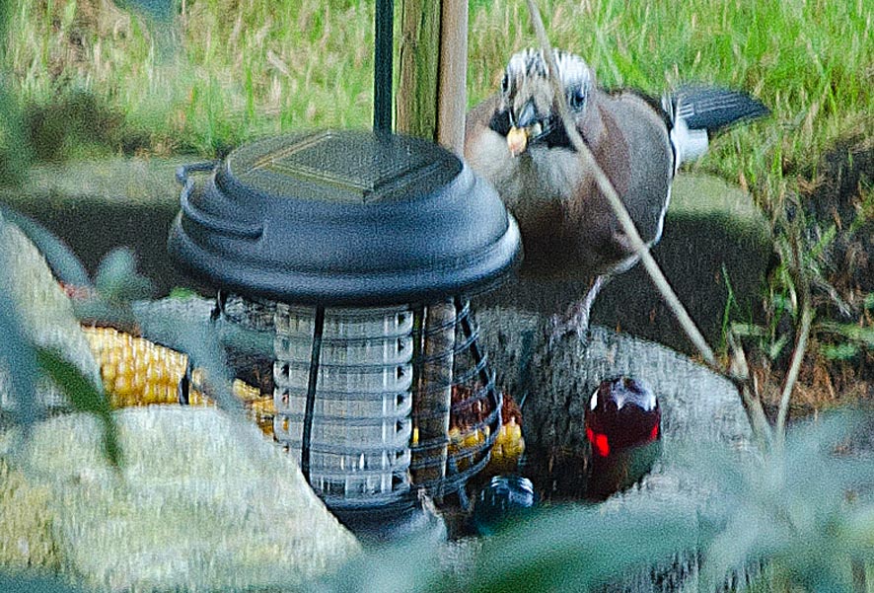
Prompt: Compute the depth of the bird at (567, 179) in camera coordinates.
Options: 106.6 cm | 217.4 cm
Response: 106.6 cm

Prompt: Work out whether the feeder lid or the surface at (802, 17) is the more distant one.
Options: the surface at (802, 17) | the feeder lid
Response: the surface at (802, 17)

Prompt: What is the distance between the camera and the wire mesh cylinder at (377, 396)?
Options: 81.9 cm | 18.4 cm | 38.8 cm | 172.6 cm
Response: 81.9 cm

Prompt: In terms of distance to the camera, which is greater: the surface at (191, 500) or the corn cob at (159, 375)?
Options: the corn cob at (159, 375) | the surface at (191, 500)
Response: the corn cob at (159, 375)

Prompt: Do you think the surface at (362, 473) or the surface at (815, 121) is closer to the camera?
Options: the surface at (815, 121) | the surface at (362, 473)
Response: the surface at (362, 473)

